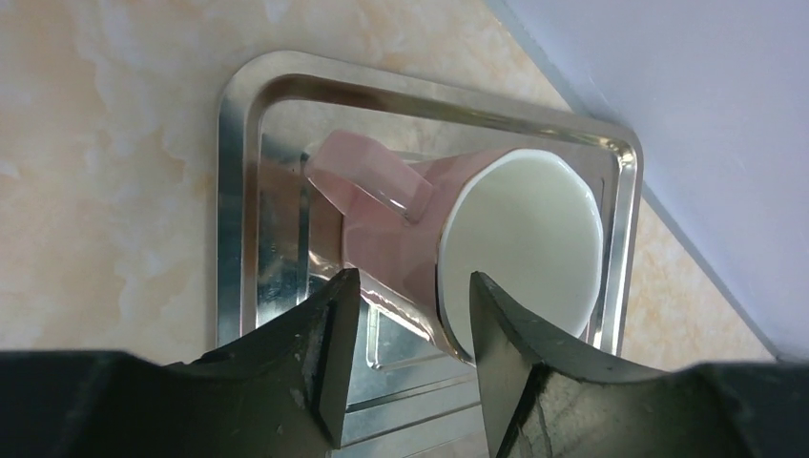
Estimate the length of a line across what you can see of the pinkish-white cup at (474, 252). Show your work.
True size ≈ 12.1 cm
Endpoints: (342, 240), (600, 265)
Apparent size = sqrt((600 - 342)^2 + (265 - 240)^2) = 259 px
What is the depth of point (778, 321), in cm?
57.7
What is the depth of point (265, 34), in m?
0.194
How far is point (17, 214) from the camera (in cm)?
15.5
